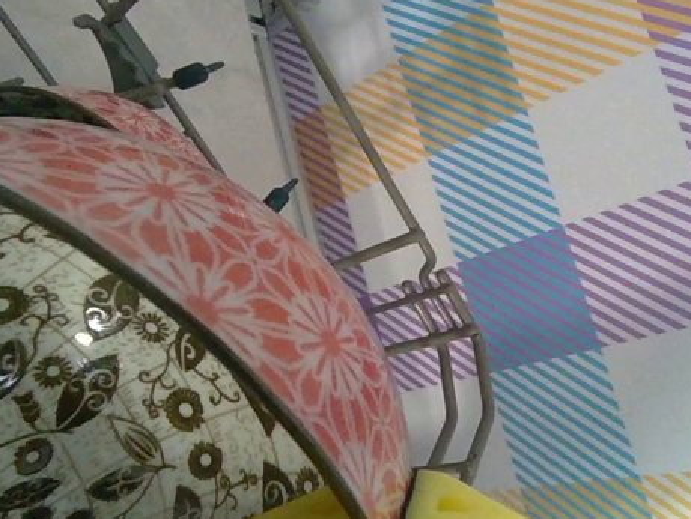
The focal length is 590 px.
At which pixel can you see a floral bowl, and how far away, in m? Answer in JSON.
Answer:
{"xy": [130, 316], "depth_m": 0.138}

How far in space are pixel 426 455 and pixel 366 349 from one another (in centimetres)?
42.3

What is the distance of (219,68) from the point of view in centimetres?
43.3

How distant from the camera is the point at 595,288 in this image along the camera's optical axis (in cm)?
39.0

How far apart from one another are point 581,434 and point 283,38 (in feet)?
1.361

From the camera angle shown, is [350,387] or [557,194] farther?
[557,194]

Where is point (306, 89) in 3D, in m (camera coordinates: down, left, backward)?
(-0.153, 0.035, -0.544)

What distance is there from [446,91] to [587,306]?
0.196m

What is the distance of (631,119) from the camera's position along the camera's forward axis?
376 mm

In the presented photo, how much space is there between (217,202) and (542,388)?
38.6cm

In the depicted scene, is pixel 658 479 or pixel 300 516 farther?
pixel 658 479

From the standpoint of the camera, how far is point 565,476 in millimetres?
403

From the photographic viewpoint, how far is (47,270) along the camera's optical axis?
12.8 centimetres

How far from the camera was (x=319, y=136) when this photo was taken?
0.540 meters

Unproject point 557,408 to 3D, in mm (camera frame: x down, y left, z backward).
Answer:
(106, -151, -407)

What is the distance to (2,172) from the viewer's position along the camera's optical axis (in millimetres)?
61

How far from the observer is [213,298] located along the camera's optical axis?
0.063 meters

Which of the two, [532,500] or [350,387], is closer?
[350,387]
